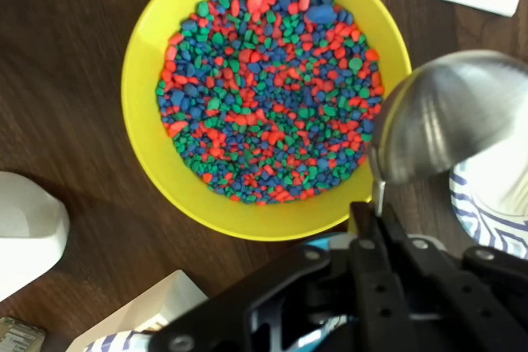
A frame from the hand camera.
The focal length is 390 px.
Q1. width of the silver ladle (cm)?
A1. 3.4cm wide.

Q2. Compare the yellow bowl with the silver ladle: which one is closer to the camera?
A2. The silver ladle.

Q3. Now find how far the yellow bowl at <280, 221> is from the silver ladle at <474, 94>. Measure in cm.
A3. Straight line: 17.4cm.

